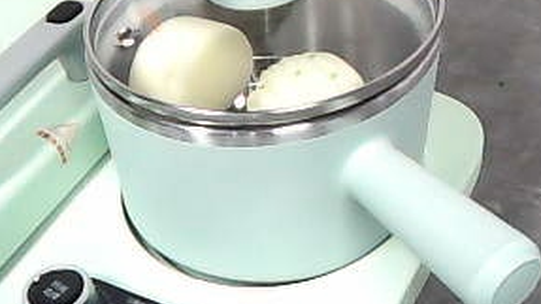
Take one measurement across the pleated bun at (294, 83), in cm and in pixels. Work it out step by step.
Physical size ≈ 4.9 cm
Endpoints: (248, 99), (349, 65)
Size in the image = √((349 − 248)² + (99 − 65)²) = 107 px
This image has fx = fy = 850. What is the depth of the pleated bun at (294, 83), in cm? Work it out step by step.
Distance = focal length × physical size ÷ size in the image = 850 × 4.9 ÷ 107 = 38.9 cm
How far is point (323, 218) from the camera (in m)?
0.36
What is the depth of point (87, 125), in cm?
45.1
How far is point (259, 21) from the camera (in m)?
0.38
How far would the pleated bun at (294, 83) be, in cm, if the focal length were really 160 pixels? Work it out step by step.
Distance = focal length × physical size ÷ size in the image = 160 × 4.9 ÷ 107 = 7.3 cm
